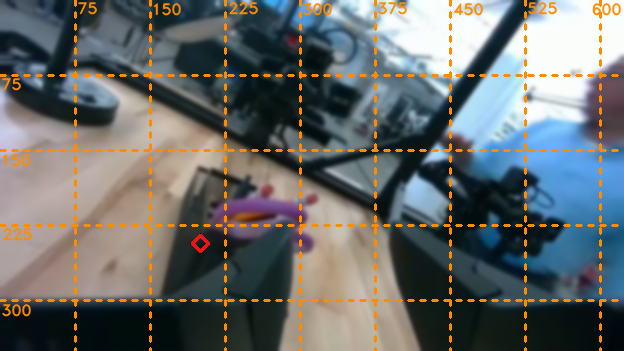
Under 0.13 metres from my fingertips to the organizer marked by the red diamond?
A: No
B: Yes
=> A: No
